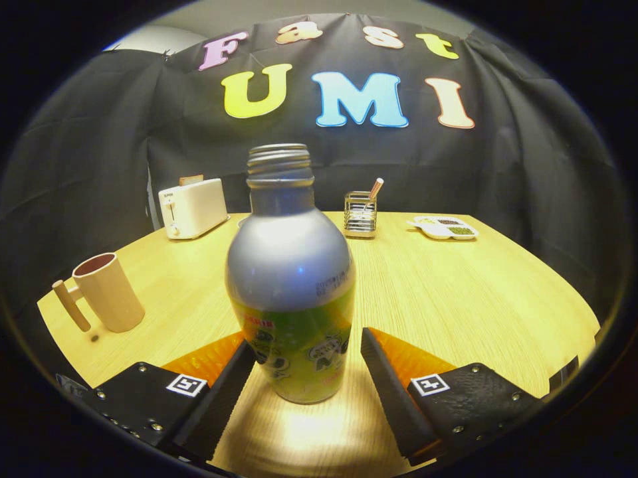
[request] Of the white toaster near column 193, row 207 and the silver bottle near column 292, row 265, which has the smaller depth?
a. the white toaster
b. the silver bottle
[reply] b
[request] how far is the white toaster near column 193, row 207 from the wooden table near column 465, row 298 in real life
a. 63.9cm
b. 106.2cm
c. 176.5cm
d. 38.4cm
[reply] a
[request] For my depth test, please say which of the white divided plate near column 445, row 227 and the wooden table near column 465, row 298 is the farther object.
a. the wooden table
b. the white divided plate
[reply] b
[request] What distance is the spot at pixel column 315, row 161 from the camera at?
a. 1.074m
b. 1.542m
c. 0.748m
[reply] c
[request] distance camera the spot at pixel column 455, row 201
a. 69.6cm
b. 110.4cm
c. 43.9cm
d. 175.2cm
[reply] a
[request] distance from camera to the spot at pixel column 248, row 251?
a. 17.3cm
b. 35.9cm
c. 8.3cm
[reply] c
